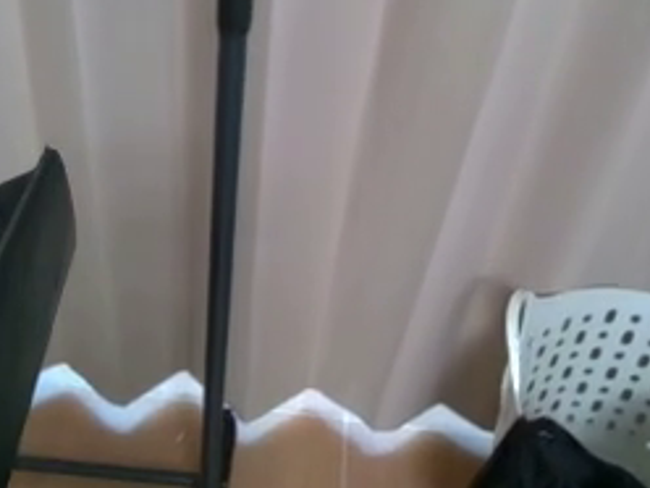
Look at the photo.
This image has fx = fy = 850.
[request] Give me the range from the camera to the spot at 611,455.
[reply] roughly 4.2 ft
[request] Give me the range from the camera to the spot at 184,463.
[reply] roughly 4.1 ft
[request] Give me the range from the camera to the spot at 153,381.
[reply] roughly 4.2 ft
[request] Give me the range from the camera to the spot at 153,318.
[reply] roughly 3.9 ft
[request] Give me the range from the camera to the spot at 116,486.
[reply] roughly 3.9 ft
